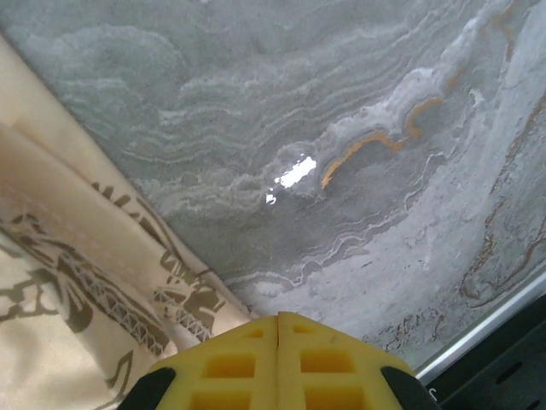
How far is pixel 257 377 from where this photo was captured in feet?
0.199

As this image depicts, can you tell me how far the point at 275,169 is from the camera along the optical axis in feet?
0.327

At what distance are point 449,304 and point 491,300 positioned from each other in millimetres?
24

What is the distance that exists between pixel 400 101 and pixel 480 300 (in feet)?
0.333

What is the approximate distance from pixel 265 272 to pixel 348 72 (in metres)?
0.067

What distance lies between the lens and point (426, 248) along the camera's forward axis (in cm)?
12.7

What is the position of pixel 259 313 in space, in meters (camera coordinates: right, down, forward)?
(-0.005, 0.038, 0.116)

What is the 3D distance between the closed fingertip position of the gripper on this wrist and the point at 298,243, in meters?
0.030

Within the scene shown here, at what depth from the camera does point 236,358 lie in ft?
0.234

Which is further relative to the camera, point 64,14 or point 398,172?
point 398,172

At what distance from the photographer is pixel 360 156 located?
106mm

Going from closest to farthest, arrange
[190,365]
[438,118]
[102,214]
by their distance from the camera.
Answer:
[190,365]
[102,214]
[438,118]

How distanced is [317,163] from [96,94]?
0.205ft

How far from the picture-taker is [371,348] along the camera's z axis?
70 mm

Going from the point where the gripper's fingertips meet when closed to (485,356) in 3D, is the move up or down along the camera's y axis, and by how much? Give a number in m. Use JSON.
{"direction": "down", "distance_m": 0.037}

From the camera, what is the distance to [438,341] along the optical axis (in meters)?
0.149

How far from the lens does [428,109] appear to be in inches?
4.22

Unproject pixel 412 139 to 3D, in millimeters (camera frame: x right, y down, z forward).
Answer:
(46, -22, 109)

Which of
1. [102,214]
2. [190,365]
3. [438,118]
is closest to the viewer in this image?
[190,365]

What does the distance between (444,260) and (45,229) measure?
135 mm

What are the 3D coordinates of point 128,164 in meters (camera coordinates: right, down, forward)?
(-0.039, -0.011, 0.088)

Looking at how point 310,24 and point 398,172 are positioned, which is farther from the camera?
point 398,172

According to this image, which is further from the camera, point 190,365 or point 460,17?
point 460,17

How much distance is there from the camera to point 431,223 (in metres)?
0.124

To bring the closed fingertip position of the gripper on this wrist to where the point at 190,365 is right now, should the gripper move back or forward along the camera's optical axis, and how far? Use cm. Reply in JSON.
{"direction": "back", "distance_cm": 2.8}

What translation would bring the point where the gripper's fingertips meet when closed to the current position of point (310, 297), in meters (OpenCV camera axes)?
(0.012, -0.002, 0.027)

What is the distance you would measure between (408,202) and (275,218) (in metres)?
0.049
